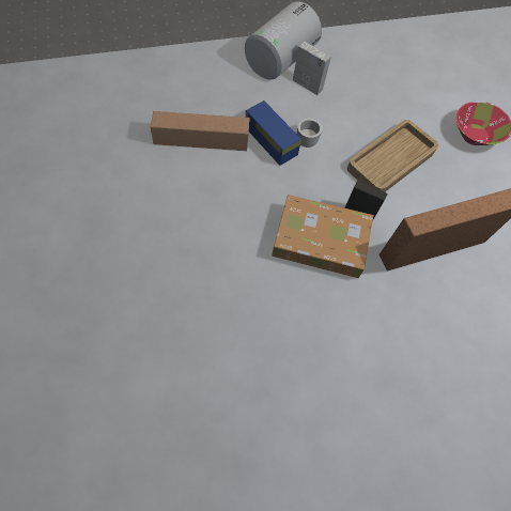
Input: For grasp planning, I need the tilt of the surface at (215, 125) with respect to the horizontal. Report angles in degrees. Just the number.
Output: 1
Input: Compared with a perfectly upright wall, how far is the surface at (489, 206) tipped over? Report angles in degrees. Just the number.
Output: 90
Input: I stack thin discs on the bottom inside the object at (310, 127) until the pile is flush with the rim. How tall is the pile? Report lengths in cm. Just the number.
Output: 1.9
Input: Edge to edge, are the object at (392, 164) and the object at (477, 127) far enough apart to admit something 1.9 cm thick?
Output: yes
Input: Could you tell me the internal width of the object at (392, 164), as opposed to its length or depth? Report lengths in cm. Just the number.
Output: 5.4
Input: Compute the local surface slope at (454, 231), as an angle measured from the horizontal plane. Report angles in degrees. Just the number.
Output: 90
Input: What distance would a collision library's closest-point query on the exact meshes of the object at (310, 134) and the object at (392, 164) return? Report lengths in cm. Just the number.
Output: 5.6
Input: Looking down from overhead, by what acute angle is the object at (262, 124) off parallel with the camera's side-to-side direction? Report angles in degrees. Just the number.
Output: 53
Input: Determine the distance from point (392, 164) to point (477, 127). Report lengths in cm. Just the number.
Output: 15.5
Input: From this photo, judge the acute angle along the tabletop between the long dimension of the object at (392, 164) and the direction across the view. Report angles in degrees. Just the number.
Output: 41
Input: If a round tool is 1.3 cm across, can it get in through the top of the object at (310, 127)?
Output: yes
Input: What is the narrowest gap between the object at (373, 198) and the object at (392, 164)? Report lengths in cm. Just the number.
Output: 3.3
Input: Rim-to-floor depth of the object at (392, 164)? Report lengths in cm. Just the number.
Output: 1.2
